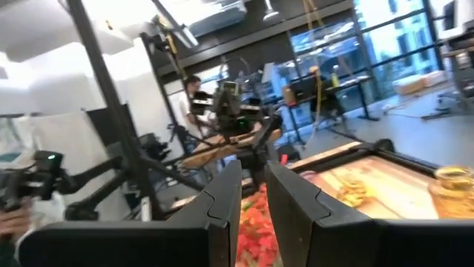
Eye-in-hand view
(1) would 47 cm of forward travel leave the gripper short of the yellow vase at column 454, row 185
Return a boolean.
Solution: False
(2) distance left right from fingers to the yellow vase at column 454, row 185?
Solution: Roughly 0.296 m right for the yellow vase at column 454, row 185.
